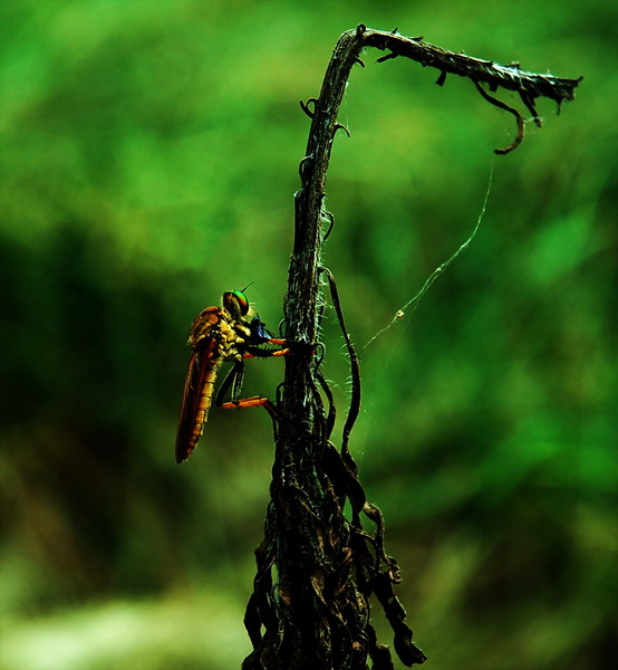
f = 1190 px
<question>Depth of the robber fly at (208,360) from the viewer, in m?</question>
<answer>0.161 metres</answer>
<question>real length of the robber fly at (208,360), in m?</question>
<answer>0.024 metres</answer>
